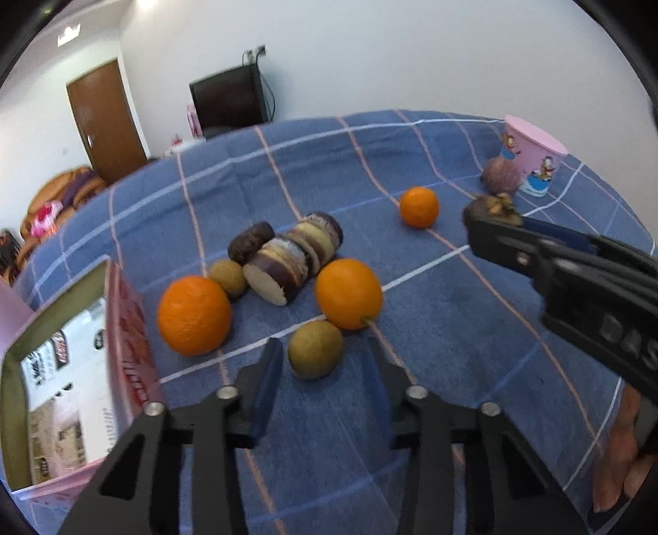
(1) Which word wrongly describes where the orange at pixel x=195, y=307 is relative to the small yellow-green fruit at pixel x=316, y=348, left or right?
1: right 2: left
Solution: 1
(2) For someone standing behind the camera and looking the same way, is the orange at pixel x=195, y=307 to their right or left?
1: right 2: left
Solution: 2
